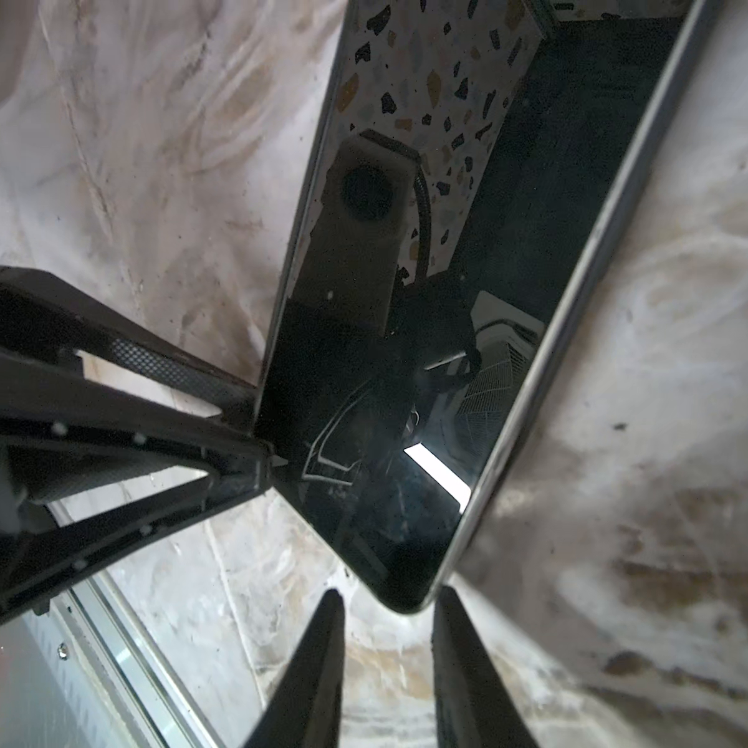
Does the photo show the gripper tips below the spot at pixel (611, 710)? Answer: no
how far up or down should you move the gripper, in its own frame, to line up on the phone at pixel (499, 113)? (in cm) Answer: up: 9.3 centimetres
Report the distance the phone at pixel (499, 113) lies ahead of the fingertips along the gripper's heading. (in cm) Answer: about 3.8 centimetres
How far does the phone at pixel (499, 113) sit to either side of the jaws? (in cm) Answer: right: 2.4 centimetres
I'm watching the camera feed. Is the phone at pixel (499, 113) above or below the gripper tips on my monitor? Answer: above
